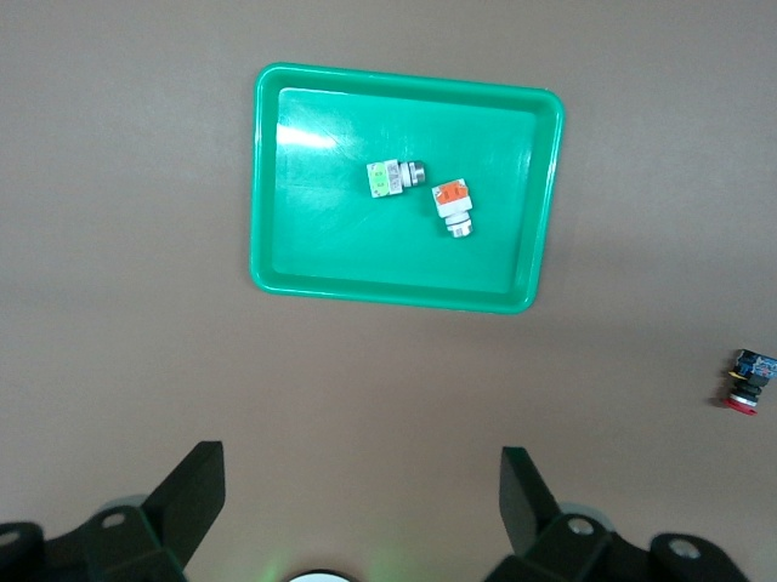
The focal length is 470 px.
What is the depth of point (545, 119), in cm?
52.0
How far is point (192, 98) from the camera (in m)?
0.521
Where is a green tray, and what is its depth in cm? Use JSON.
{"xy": [333, 241], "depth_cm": 56.3}
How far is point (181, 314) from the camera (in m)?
0.581
